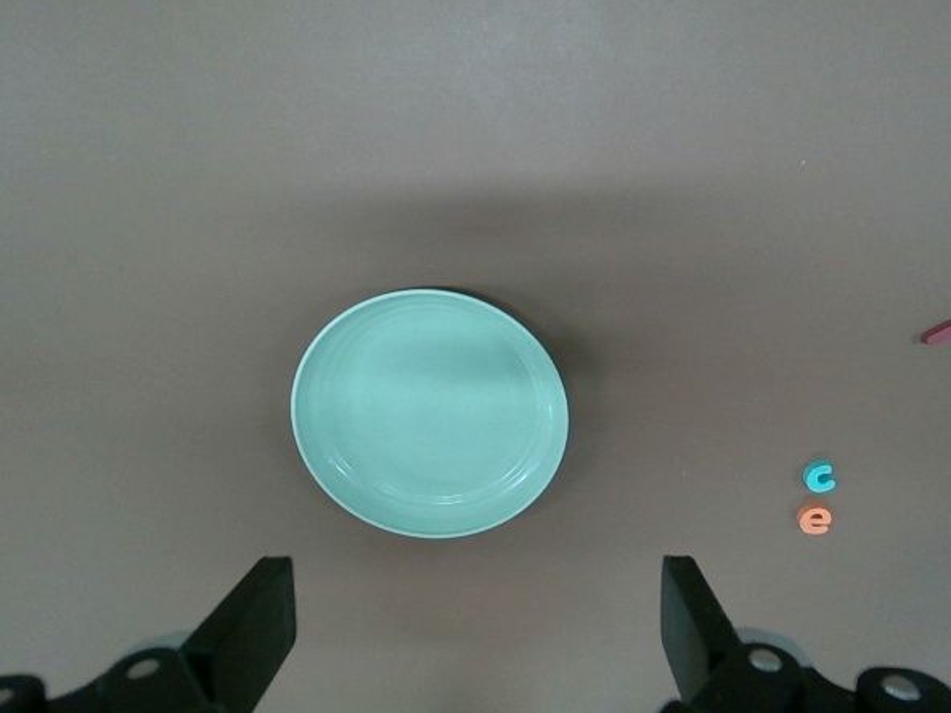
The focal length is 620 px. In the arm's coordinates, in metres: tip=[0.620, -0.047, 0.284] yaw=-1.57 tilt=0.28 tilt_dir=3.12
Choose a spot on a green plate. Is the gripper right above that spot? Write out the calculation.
Green plate: pixel (429, 403)
Going straight down, the gripper lands at: (505, 275)
Gap right in the image ~ -0.059 m
Gap up in the image ~ -0.095 m
Image right, in the arm's axes = (cos(yaw), sin(yaw)) = (cos(-1.57), sin(-1.57)) = (0.001, -1.000)
Image up, in the arm's axes = (-sin(yaw), cos(yaw)) = (1.000, 0.001)
Move = gap right * image right + gap up * image up = -0.059 * (0.001, -1.000) + (-0.095) * (1.000, 0.001) = (-0.095, 0.059) m
Target = tip + move = (0.620, -0.047) + (-0.095, 0.059) = (0.525, 0.012) m
Distance to move = sqrt((-0.095)**2 + 0.059**2) = 0.112 m
Lined up (within 0.02 m)? 0.112 >= 0.02, so no
